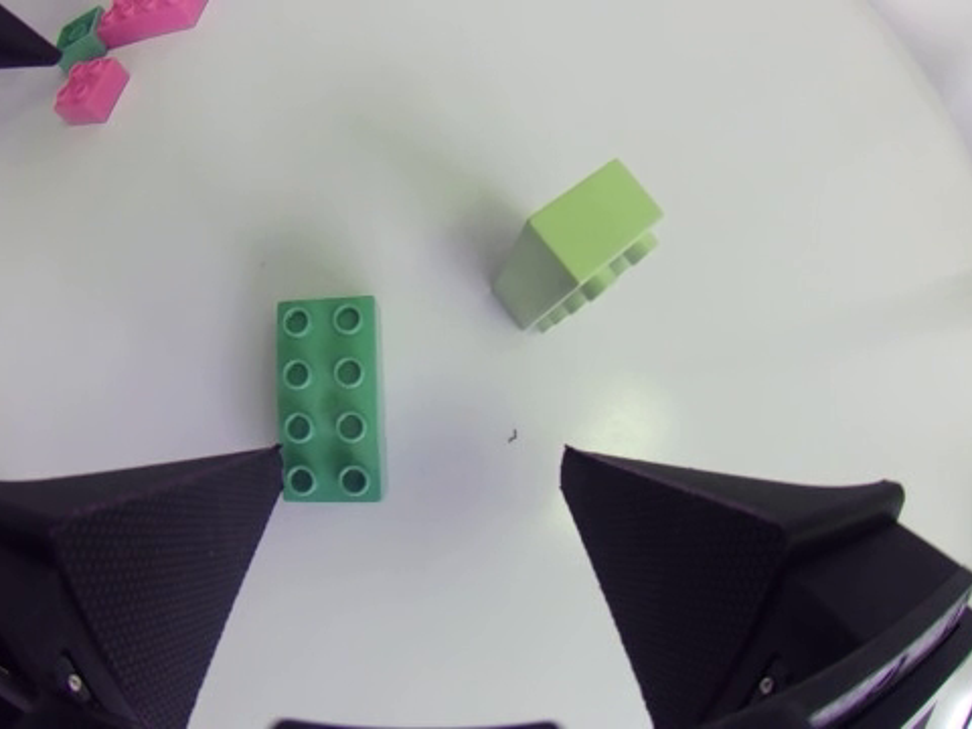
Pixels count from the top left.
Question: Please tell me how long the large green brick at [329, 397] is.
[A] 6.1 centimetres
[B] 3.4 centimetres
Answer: [A] 6.1 centimetres

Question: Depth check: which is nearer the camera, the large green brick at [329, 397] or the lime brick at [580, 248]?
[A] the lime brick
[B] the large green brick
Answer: [A] the lime brick

